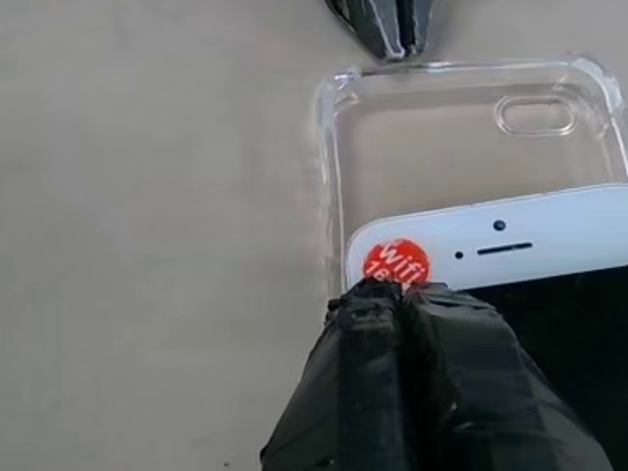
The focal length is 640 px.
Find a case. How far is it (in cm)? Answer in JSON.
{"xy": [429, 135], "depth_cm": 13.0}
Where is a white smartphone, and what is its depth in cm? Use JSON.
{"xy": [580, 268], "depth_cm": 11.1}
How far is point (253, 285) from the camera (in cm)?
12.0
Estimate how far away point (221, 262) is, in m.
0.12
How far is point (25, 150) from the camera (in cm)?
13.2
